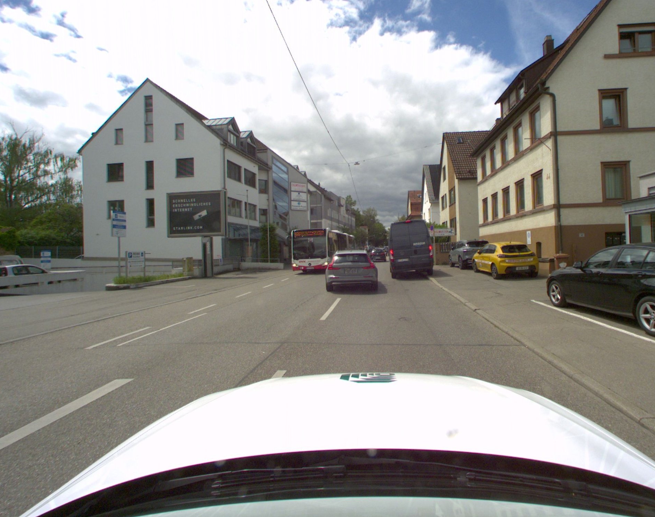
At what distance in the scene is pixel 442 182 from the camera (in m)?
34.9

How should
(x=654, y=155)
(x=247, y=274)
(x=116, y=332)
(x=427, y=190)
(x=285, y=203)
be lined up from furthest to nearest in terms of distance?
(x=427, y=190) > (x=285, y=203) > (x=247, y=274) > (x=654, y=155) > (x=116, y=332)

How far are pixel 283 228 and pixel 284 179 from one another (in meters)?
5.54

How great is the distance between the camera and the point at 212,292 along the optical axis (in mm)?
14277

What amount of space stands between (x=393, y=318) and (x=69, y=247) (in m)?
49.3

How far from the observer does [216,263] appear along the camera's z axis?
2418 cm

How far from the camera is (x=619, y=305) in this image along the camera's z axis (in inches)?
211

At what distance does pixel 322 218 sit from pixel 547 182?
50326 millimetres

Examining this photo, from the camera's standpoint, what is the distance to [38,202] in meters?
58.1

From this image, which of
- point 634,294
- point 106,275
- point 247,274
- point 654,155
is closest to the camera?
point 634,294

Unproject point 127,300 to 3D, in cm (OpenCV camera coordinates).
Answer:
(-693, 141, 1264)

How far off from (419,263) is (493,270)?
133 inches

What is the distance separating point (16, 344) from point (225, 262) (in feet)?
61.2

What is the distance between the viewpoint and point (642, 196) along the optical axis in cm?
788

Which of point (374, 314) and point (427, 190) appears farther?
point (427, 190)

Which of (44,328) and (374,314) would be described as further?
(44,328)

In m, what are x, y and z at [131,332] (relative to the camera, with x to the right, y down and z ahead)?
(-3.86, 1.44, 7.20)

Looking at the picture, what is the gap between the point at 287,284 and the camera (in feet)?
52.8

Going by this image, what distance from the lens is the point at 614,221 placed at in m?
14.1

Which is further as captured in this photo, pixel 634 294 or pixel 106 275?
pixel 106 275

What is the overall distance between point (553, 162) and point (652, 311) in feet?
31.8

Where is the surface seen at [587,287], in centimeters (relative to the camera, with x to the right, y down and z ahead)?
(510, 58, 607)

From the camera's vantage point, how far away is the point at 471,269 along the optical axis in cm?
1729
